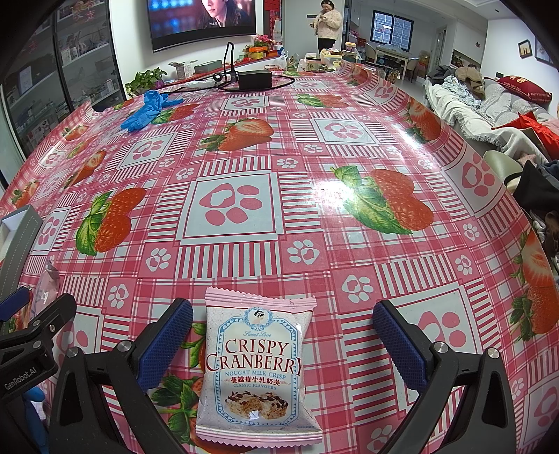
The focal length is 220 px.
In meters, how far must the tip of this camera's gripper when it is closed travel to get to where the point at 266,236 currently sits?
0.040

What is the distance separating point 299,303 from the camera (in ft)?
0.347

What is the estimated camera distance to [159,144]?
22.1 centimetres

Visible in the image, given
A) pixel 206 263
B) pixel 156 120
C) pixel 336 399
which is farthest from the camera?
pixel 156 120

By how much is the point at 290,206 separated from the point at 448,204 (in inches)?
5.85

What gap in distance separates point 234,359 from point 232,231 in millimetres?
83

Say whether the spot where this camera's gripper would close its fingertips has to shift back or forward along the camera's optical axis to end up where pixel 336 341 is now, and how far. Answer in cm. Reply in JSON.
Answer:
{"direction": "back", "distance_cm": 3.0}

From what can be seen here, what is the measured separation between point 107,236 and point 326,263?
0.172m

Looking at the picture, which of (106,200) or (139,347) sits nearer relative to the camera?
(139,347)

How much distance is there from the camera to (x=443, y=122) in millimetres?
171

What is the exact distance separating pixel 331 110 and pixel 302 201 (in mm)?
202

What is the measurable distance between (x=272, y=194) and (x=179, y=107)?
30.9 cm

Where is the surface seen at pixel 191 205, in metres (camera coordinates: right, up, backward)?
(-0.069, 0.025, -0.153)

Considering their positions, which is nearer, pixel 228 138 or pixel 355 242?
pixel 355 242

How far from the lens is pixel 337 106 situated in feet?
0.921

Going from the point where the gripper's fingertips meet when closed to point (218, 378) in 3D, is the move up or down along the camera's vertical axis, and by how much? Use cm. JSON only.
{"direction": "down", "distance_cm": 2.2}

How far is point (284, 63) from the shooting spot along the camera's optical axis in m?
2.505

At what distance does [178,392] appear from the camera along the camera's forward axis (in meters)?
0.080

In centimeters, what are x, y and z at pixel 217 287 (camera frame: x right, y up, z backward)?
(-3.7, -2.8, -11.6)

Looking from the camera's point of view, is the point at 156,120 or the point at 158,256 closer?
the point at 158,256

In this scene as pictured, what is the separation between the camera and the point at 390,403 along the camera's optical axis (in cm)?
7.6

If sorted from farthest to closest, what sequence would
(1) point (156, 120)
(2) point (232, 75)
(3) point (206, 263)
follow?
(2) point (232, 75) → (1) point (156, 120) → (3) point (206, 263)

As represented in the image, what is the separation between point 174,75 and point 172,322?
2412 mm

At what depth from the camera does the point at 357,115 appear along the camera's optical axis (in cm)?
26.0

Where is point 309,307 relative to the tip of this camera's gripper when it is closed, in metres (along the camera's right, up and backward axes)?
(0.013, 0.002, 0.025)

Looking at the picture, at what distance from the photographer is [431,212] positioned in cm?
15.0

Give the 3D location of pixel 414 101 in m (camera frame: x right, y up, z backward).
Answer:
(0.183, 0.190, -0.212)
